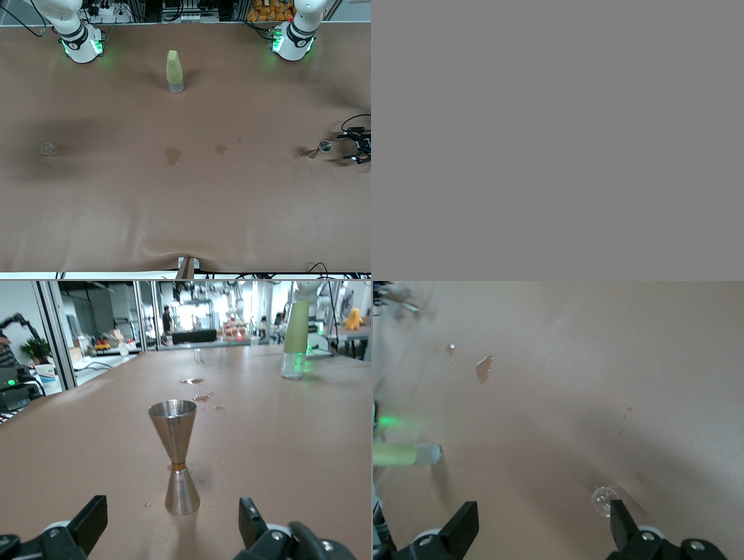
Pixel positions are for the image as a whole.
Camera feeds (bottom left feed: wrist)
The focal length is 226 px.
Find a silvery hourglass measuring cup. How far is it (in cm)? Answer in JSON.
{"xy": [177, 456], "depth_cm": 22.6}
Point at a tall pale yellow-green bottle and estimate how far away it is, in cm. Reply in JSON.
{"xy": [295, 337], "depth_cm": 70.5}
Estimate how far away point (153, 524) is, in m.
0.234
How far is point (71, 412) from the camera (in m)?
0.582
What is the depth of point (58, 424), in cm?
51.0
